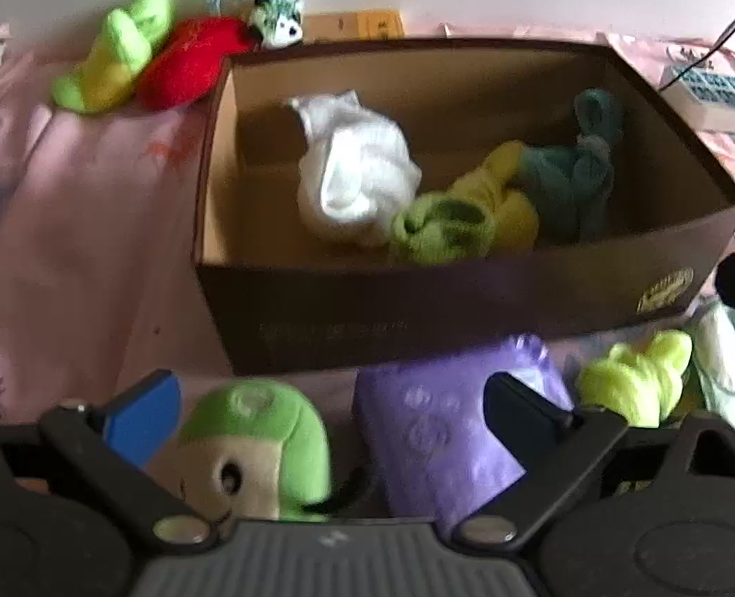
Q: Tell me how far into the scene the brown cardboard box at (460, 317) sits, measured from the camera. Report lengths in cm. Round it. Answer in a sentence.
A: The depth at the brown cardboard box at (460, 317) is 26cm.
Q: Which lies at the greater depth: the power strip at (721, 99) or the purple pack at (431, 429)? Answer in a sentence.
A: Of the two, the power strip at (721, 99) and the purple pack at (431, 429), the farther is the power strip.
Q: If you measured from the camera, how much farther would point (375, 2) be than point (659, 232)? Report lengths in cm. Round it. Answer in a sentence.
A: Point (375, 2) is more remote from the camera than point (659, 232) by 35cm.
